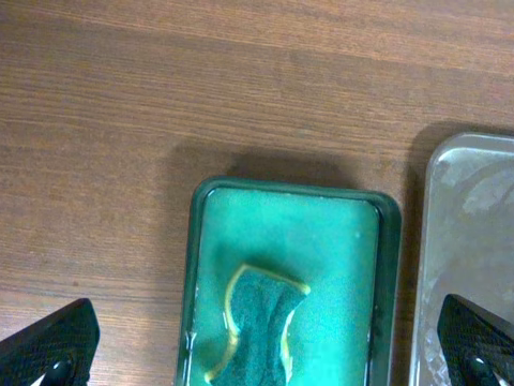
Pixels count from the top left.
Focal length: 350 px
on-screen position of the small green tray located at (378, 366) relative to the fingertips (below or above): below
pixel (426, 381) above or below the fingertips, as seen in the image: below
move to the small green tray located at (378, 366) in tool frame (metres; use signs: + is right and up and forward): [+0.10, -0.21, +0.15]
